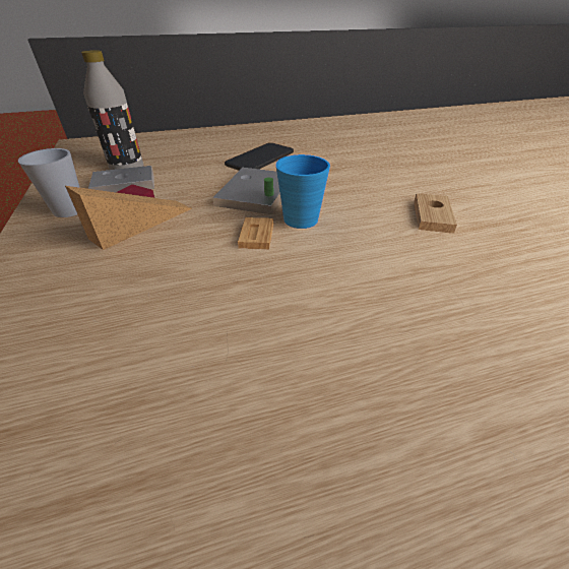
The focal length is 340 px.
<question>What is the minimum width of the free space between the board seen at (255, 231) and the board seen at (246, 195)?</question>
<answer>30 mm</answer>
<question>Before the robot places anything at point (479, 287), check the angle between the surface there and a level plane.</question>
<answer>0°</answer>
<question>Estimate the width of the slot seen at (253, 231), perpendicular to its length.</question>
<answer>13 mm</answer>
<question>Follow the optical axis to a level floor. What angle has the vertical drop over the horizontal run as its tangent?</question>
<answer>41°</answer>
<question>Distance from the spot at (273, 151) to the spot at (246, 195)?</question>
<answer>220 mm</answer>
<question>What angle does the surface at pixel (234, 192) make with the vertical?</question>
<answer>90°</answer>
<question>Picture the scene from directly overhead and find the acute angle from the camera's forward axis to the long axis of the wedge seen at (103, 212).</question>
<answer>40°</answer>
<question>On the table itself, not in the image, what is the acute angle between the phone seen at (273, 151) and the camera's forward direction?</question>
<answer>38°</answer>
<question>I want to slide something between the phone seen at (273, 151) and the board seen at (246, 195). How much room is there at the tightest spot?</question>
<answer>9 mm</answer>
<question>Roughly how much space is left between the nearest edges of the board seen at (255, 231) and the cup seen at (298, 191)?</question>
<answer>16 mm</answer>
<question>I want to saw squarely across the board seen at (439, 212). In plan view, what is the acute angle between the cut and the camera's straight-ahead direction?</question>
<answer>78°</answer>
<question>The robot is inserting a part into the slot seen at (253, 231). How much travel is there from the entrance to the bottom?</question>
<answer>5 mm</answer>
